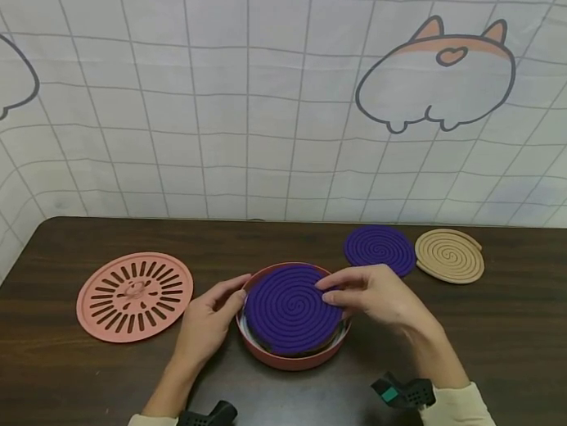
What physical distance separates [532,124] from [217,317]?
0.529 metres

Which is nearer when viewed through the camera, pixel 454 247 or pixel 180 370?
pixel 180 370

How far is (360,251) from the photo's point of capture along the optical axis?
0.689m

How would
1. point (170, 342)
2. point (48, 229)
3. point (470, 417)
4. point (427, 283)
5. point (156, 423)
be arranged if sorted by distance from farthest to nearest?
point (48, 229)
point (427, 283)
point (170, 342)
point (156, 423)
point (470, 417)

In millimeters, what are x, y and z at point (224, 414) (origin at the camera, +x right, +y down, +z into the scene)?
(-65, 246, 466)

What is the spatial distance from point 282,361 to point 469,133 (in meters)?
0.442

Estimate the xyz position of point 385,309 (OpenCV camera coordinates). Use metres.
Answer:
(0.117, 0.121, 0.466)

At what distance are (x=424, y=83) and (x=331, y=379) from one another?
1.459 feet

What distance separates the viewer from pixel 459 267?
0.668m

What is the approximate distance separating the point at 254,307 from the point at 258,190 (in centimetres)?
22.7

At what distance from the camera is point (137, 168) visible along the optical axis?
0.654 meters

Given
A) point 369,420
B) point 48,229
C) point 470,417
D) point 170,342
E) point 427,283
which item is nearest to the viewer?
point 470,417

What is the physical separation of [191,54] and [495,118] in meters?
0.424

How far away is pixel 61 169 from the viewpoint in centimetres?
65.4

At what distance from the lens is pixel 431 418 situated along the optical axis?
419mm

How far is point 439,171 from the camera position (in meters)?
0.645

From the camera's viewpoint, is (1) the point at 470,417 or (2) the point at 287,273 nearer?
(1) the point at 470,417

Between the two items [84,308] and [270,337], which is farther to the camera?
[84,308]

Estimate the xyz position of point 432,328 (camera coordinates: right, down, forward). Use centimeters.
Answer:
(16.4, 14.0, 44.8)

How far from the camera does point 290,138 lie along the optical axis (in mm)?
589

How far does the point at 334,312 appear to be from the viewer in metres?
0.518

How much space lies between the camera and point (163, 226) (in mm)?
735

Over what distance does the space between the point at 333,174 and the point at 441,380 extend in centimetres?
35.2
